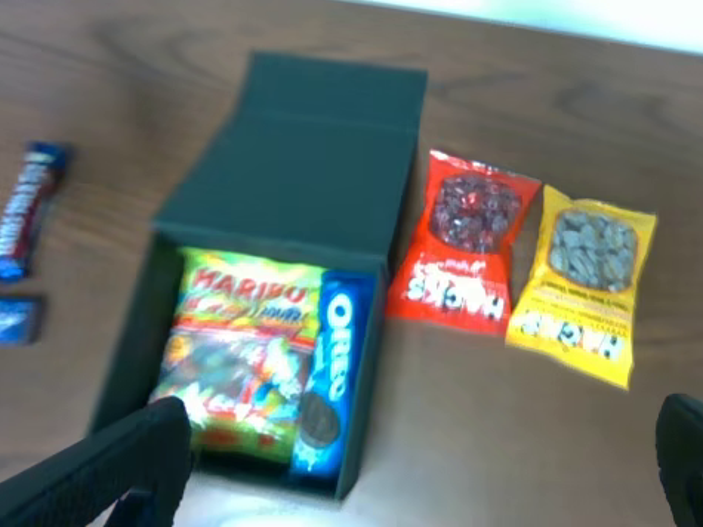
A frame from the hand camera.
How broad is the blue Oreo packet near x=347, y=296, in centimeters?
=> 3.6 centimeters.
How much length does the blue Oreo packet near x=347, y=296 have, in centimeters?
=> 16.5 centimeters.
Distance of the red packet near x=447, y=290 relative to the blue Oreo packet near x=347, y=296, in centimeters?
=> 9.1 centimeters.
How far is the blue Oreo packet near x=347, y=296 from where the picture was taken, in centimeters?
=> 41.2 centimeters.
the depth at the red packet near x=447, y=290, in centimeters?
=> 43.7 centimeters.
